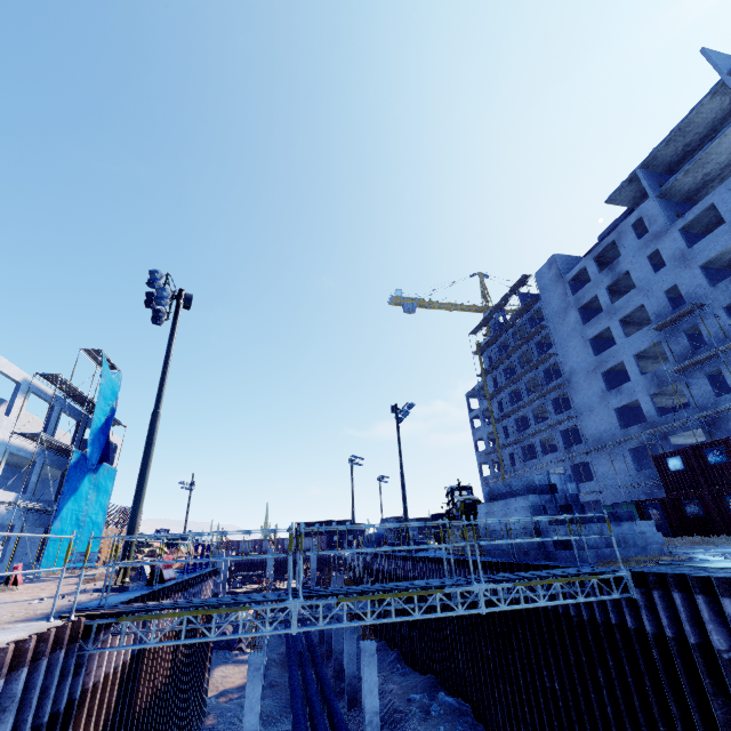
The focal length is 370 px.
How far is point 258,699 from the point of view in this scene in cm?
1508

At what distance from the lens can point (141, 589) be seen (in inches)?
426

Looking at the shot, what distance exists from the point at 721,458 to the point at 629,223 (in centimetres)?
2523

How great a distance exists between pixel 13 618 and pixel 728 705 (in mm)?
14015

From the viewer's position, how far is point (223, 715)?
19688 millimetres

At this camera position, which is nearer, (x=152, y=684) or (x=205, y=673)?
(x=152, y=684)

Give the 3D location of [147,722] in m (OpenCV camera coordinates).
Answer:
(-6.09, 9.99, 10.23)

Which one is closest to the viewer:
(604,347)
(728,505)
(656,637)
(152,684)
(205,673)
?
(656,637)

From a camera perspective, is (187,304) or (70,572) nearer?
(187,304)

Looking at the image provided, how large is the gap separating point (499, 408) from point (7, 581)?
177 ft

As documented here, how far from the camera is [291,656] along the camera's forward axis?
84.2 feet

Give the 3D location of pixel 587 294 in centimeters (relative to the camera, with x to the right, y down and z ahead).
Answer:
(2469, -793, 4062)

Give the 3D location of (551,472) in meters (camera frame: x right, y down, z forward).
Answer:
(25.37, 14.60, 49.97)

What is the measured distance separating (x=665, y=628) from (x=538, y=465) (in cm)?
4030

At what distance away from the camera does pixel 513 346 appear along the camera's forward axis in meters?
50.6

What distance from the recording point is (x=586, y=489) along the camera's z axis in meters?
39.5

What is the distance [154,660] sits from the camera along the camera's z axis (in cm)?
1048

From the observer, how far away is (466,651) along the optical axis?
1644 cm

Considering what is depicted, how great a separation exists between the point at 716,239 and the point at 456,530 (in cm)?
3044

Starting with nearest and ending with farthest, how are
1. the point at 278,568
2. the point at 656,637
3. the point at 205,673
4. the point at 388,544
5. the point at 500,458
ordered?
the point at 656,637 → the point at 205,673 → the point at 388,544 → the point at 500,458 → the point at 278,568

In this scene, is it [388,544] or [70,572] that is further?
[388,544]

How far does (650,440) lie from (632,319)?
12.6m

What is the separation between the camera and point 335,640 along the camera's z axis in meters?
24.7
